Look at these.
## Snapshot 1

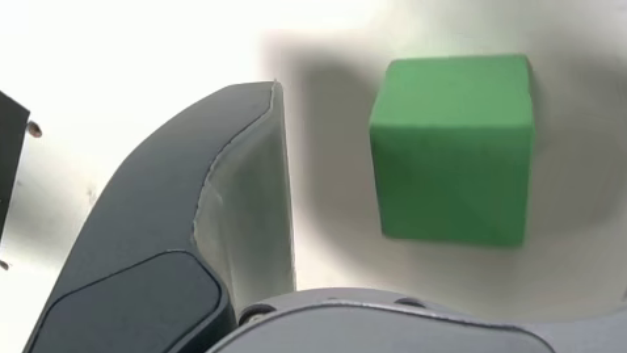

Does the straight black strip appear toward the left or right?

left

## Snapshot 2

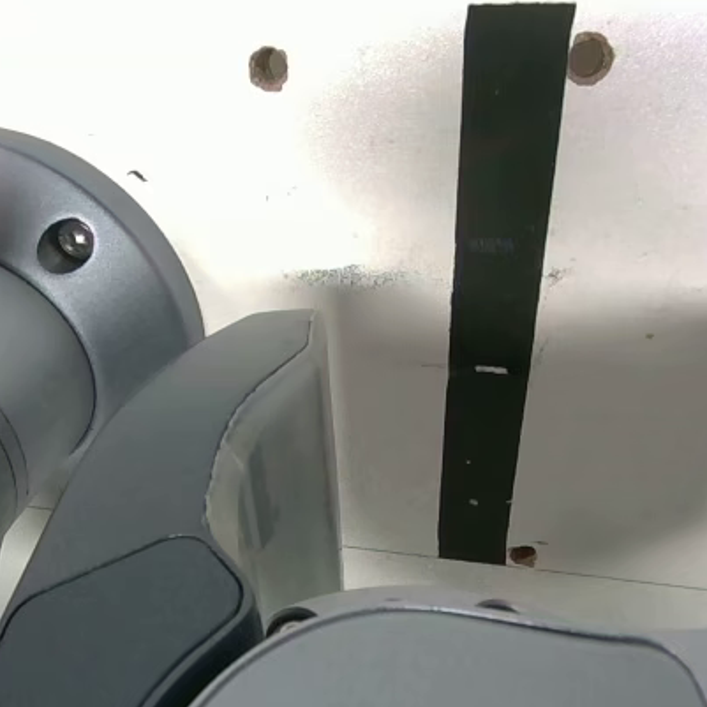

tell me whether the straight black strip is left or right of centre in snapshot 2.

right

